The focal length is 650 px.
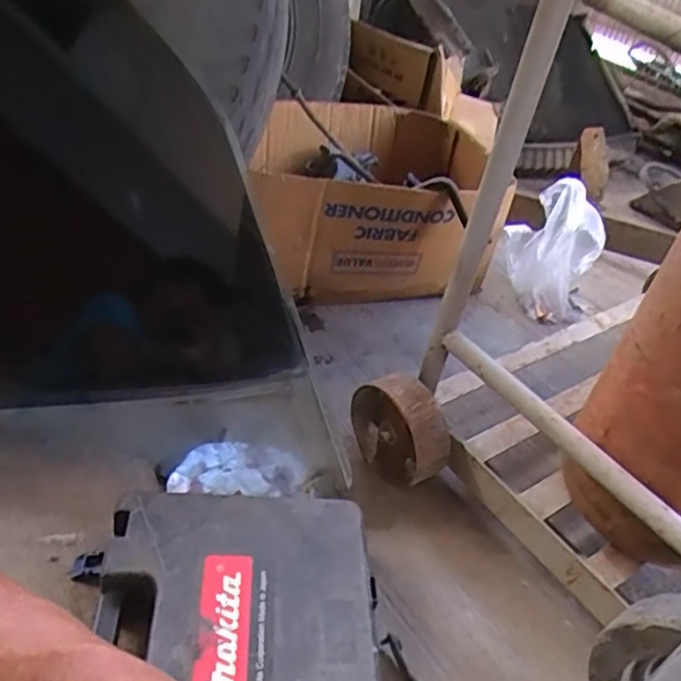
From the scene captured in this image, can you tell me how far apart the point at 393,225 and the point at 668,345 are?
501 mm

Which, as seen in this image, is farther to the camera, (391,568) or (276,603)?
(391,568)

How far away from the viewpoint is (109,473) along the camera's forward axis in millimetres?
804

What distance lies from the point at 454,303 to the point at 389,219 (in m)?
0.292

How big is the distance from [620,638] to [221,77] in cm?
70.1

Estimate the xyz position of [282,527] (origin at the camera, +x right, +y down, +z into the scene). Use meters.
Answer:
(-0.060, 0.196, 0.685)

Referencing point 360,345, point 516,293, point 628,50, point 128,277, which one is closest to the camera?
point 360,345

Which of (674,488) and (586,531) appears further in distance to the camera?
(586,531)

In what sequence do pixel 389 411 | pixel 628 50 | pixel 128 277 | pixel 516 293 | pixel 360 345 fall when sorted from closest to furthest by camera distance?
pixel 389 411
pixel 360 345
pixel 516 293
pixel 128 277
pixel 628 50

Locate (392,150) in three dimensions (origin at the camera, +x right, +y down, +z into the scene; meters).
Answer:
(0.101, -0.365, 1.255)

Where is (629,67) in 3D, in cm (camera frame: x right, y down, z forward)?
(86.4, -81.7, 195.2)

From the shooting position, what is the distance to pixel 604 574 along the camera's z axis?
27.20 inches

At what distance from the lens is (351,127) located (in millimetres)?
1180

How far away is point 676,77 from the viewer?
1.869 meters

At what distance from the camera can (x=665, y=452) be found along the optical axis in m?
0.611

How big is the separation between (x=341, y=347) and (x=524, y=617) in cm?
47.6

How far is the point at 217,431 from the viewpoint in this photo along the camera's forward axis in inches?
31.77

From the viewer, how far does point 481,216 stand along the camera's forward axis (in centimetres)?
65.9

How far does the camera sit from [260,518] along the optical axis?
0.690 meters

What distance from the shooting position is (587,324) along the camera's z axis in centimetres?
101.5

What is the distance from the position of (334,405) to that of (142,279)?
62.3 cm

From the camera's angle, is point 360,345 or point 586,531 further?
point 360,345

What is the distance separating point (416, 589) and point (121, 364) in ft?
2.567
